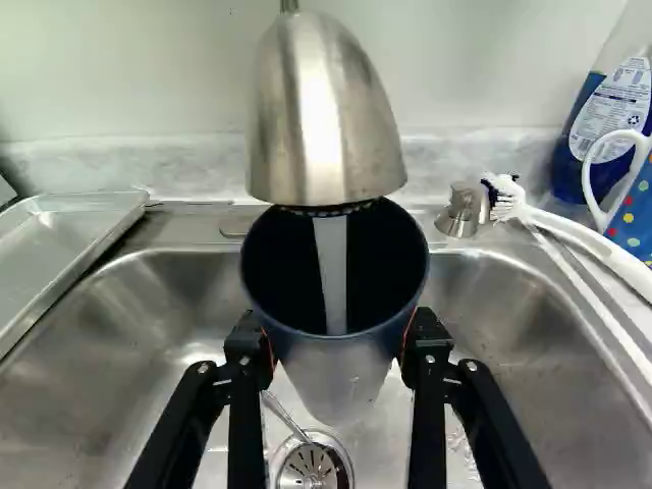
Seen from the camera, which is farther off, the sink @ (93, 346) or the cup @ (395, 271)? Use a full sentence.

Comparing how far the sink @ (93, 346) and the cup @ (395, 271) are from the camera, the farther is the sink.

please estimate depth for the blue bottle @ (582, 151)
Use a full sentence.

In camera coordinates, the blue bottle @ (582, 151) has a depth of 28.8 cm.

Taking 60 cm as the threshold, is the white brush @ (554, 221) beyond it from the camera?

No

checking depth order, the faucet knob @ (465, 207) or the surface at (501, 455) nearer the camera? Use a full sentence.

Between the surface at (501, 455) and the faucet knob @ (465, 207), the nearer to the camera turns out to be the surface at (501, 455).

